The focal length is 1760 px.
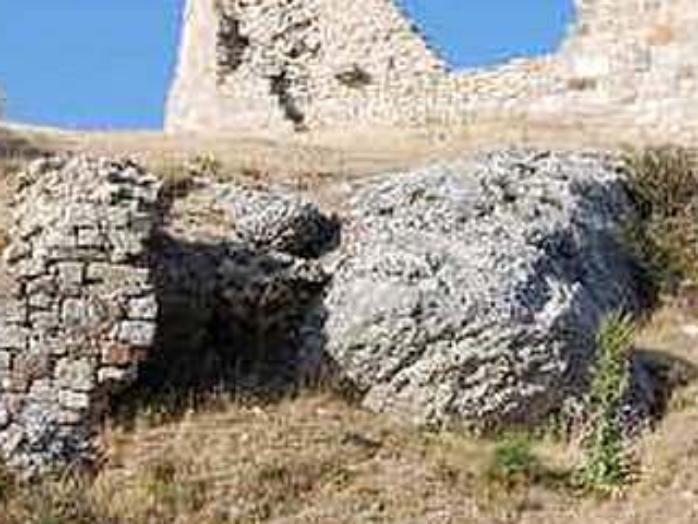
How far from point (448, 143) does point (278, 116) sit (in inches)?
159

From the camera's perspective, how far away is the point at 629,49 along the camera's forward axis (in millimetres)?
23746

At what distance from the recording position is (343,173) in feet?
65.1

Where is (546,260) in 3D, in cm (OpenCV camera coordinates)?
(180, -1, 1604)

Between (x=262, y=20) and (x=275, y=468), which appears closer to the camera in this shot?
(x=275, y=468)

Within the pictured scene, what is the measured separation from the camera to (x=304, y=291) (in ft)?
51.8

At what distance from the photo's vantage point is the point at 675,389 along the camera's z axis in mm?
15609

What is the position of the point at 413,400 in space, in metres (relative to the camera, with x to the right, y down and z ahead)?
(0.54, 1.15, 14.76)

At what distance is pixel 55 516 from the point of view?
12.4 metres

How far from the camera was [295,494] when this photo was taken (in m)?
13.2

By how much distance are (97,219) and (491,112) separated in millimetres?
10990

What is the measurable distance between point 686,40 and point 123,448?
1238 cm

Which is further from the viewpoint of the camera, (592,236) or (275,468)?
(592,236)

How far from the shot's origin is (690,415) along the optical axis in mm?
14963

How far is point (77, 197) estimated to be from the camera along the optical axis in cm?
1457

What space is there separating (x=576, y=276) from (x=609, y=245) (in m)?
1.69

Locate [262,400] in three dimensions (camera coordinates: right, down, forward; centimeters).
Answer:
(-70, 113, 1471)

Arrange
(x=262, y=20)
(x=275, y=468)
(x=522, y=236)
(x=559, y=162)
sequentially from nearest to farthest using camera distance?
(x=275, y=468) → (x=522, y=236) → (x=559, y=162) → (x=262, y=20)

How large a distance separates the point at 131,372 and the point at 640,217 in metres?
7.54

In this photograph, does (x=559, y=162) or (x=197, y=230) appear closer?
(x=197, y=230)

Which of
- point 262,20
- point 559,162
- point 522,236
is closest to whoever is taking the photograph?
point 522,236

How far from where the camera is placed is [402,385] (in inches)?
584

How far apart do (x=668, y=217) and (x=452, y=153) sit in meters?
3.11
